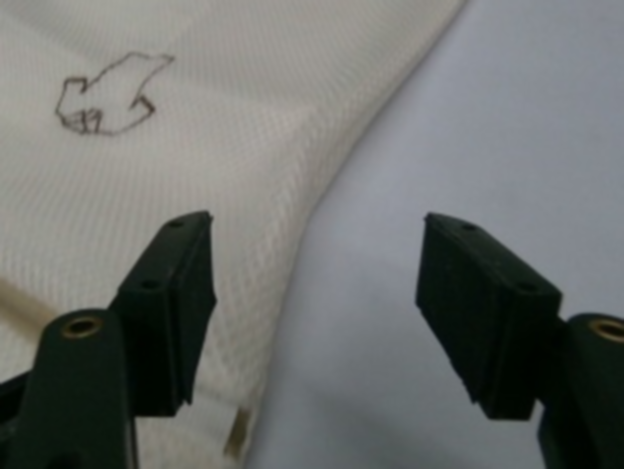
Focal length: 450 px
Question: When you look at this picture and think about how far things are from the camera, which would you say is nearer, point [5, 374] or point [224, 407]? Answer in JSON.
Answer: {"estimate": "point [224, 407]"}

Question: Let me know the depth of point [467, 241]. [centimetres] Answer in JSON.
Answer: {"estimate_cm": 9.1}

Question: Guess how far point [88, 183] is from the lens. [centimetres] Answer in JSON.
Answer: {"estimate_cm": 19.5}

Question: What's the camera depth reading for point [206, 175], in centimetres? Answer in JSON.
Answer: {"estimate_cm": 19.5}

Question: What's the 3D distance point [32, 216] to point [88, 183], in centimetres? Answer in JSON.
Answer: {"estimate_cm": 2.7}

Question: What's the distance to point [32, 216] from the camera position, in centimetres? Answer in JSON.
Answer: {"estimate_cm": 18.4}

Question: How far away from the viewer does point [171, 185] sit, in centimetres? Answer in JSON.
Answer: {"estimate_cm": 19.2}

